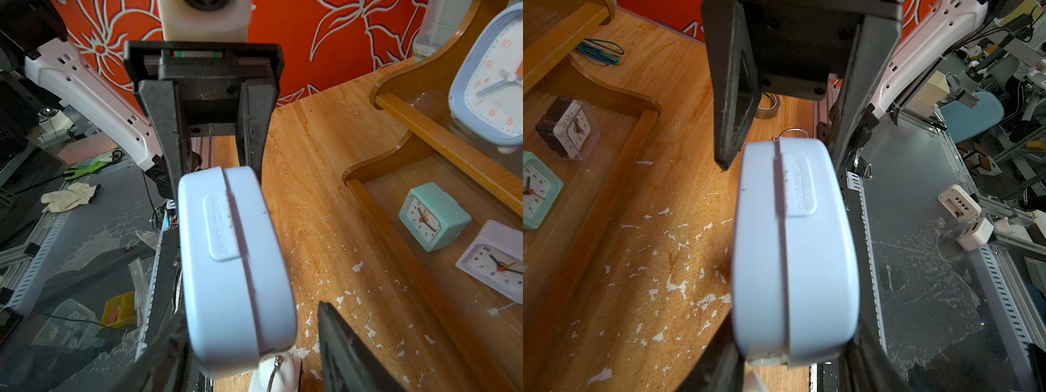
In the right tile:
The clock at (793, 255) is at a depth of 6.8cm.
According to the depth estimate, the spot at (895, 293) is 38.8cm from the camera.
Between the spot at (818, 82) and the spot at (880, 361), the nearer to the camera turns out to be the spot at (880, 361).
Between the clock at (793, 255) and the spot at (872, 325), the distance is 35.4cm.
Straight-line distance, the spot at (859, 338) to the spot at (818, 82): 13.9cm.
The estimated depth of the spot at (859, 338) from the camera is 7.5cm.
